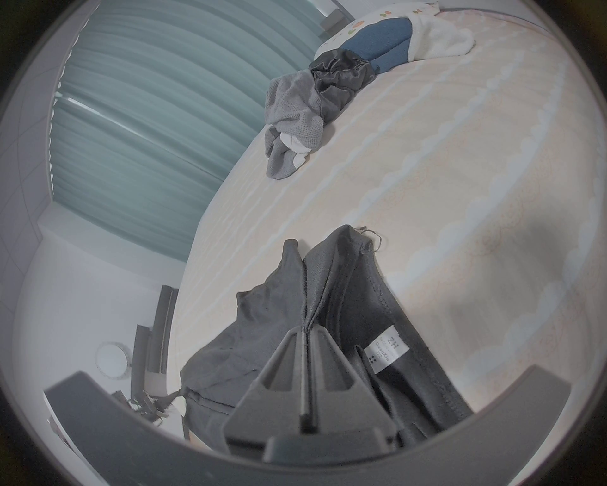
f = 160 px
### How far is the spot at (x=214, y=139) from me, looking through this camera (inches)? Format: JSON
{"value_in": 47}

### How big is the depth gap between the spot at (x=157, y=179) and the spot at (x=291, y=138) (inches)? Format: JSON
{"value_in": 41}

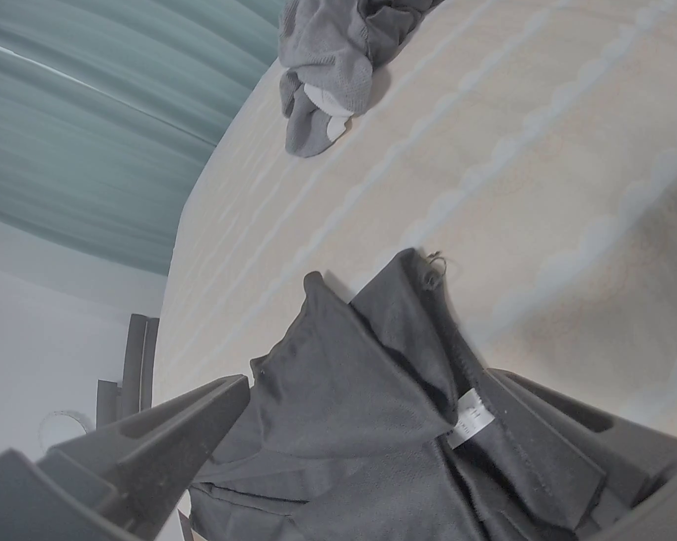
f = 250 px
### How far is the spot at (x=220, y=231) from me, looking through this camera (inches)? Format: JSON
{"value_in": 21}

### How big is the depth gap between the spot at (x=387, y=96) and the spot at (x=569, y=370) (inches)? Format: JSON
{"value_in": 6}

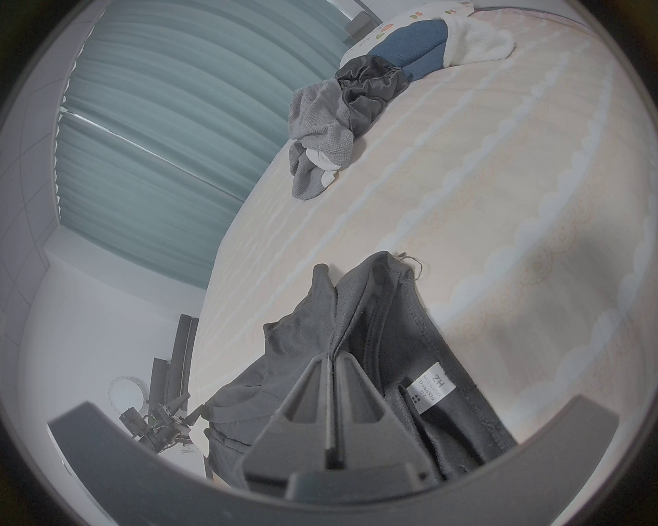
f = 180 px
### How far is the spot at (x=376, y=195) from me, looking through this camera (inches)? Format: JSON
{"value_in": 8}

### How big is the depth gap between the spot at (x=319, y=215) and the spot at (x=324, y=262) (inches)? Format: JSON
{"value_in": 2}

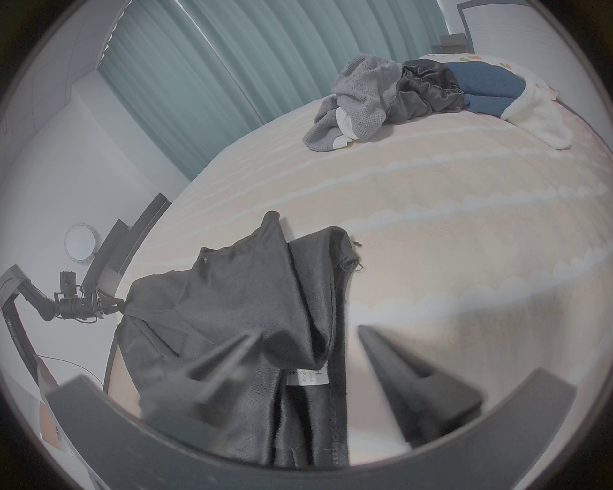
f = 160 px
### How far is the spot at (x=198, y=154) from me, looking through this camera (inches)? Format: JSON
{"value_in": 72}

